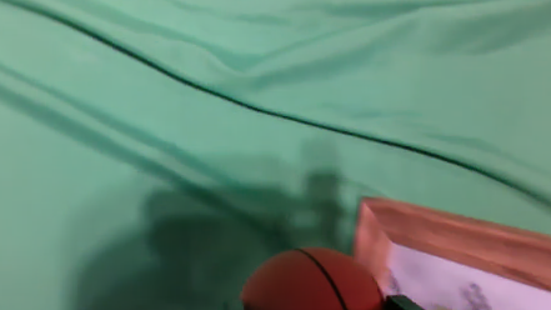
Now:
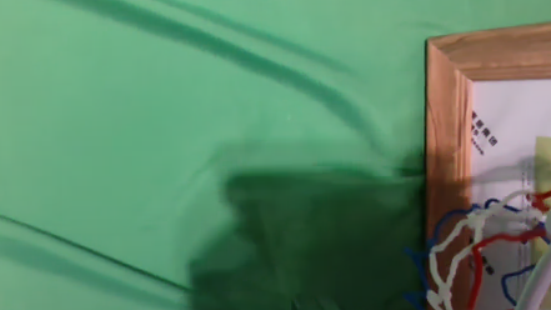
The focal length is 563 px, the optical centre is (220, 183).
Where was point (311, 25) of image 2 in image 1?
[268, 170]
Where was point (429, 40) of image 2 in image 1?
[362, 199]
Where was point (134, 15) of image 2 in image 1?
[117, 137]
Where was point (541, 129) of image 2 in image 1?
[439, 298]
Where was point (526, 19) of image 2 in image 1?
[441, 192]
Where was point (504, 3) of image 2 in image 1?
[425, 176]
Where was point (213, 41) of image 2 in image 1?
[182, 170]
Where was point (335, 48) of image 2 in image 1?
[284, 191]
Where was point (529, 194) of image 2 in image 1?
out of view
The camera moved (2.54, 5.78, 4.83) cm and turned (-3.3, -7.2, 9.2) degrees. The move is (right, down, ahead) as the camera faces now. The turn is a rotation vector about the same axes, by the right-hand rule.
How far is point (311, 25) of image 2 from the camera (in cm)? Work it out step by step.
In image 1: (268, 170)
Lens distortion: small
Without the rotation = (268, 170) rotated by (3.3, 7.2, -9.2) degrees = (335, 124)
Shift in y = 124 - 25 = 99 px
Pixels from centre = 124 - 183 = -59 px
Depth = (focal length × move down - pixels from centre × move ahead) / shift = (563 × 5.78 - (-59) × 4.83) / 99 = (3254.14 - (-284.97)) / 99 = 3539.11 / 99 = 35.7 cm
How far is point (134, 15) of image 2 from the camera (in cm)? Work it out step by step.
In image 1: (117, 137)
Lens distortion: small
Without the rotation = (117, 137) rotated by (3.3, 7.2, -9.2) degrees = (180, 117)
Shift in y = 117 - 15 = 102 px
Pixels from centre = 117 - 183 = -66 px
Depth = (focal length × move down - pixels from centre × move ahead) / shift = (563 × 5.78 - (-66) × 4.83) / 102 = (3254.14 - (-318.78)) / 102 = 3572.92 / 102 = 35.0 cm
